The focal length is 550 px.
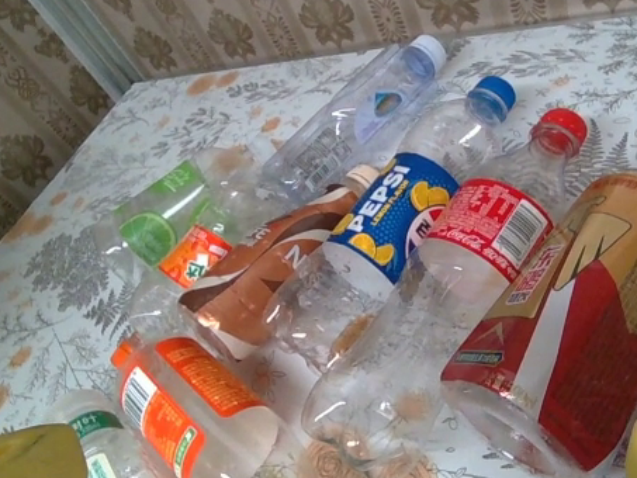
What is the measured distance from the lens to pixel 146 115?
2.246 feet

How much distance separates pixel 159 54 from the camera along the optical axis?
758mm

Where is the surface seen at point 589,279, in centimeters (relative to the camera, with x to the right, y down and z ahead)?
(11.4, 1.7, 22.4)

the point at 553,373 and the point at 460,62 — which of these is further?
the point at 460,62

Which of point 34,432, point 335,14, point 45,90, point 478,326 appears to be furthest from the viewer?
point 45,90

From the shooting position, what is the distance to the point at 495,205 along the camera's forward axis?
28.4 centimetres

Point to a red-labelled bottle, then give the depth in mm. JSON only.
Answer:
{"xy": [478, 252], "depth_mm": 273}

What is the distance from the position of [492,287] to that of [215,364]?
0.526ft

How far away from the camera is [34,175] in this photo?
0.729 m

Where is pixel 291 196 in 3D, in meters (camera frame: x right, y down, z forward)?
(-0.019, -0.031, 0.400)

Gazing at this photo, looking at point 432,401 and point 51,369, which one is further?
point 51,369

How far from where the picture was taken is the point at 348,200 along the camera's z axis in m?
0.376

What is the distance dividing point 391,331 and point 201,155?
222 millimetres

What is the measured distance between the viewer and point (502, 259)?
0.272m

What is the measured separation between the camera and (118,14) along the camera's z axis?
0.729 metres

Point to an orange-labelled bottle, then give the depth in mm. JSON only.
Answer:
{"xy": [183, 421], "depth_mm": 285}

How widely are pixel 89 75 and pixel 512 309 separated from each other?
0.728 meters

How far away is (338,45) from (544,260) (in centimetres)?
44.4

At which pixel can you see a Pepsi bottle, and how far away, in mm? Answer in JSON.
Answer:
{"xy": [387, 231], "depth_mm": 313}

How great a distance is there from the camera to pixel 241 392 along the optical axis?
0.980ft
